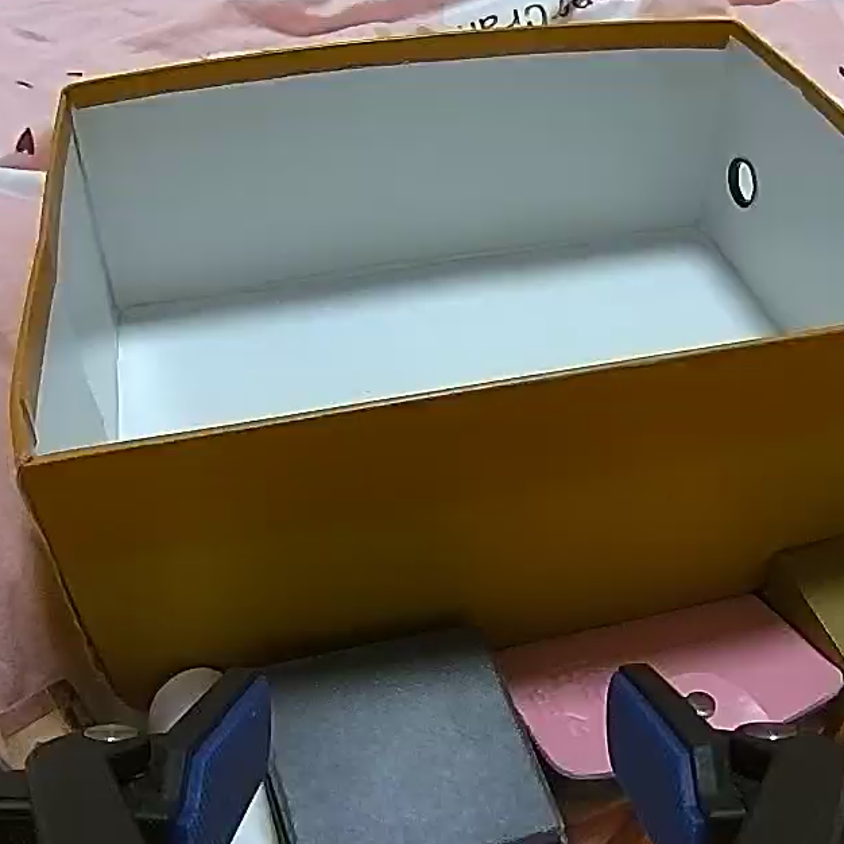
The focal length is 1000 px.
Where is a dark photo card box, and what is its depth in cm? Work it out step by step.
Position in the image: (411, 788)
Endpoints: (276, 803), (529, 740)
Size in the image = sqrt((529 - 276)**2 + (803 - 740)**2) = 261 px
True size ~ 6.9 cm
Depth = focal length * true size / size in the image = 1000 * 6.9 / 261 = 26.4 cm
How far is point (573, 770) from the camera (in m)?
0.265
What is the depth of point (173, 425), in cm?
38.1
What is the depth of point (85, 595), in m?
0.256
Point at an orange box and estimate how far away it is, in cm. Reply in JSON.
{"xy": [517, 337], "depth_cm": 42.1}
